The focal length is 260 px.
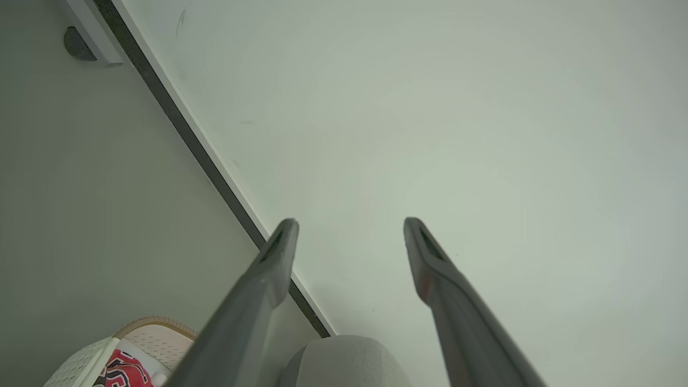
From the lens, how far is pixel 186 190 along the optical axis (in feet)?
2.211

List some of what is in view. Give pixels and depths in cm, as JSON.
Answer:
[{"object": "basket", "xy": [86, 357], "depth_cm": 28.8}]

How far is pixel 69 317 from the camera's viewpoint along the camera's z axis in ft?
1.225

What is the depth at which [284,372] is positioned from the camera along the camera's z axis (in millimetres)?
735

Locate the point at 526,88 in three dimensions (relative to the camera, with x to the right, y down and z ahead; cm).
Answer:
(42.5, -27.7, 60.0)

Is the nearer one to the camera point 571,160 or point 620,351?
point 571,160

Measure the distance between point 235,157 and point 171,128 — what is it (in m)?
0.178

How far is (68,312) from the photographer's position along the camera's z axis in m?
0.375

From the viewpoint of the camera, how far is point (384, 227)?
80.1 centimetres

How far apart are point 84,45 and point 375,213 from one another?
761 mm

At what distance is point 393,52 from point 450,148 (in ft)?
0.896

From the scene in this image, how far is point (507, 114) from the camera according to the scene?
629 millimetres

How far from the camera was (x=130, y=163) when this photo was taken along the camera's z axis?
0.552 meters

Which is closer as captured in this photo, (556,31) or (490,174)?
(556,31)

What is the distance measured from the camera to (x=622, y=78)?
56.6 centimetres

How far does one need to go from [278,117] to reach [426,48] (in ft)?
1.282

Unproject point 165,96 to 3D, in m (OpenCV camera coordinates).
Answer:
(-0.464, -0.285, 0.658)

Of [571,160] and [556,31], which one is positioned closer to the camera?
[556,31]
